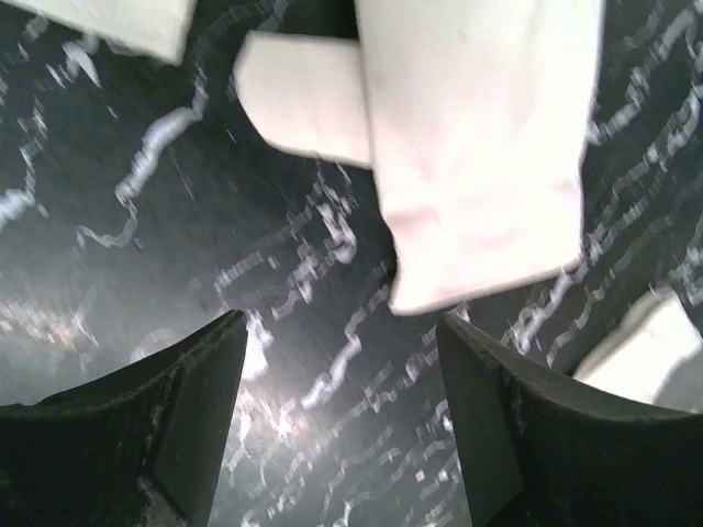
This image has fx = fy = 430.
pixel (x=198, y=233) depth value = 19.7 centimetres.
additional distance pixel (x=685, y=240) beyond pixel (x=441, y=235) = 8.6 centimetres.
farther from viewpoint pixel (x=553, y=57) vs pixel (x=188, y=131) = Pixel (x=553, y=57).
3D distance between pixel (x=553, y=57) and pixel (x=145, y=286) = 22.6 centimetres.
distance camera to pixel (x=145, y=286) = 19.8 centimetres.
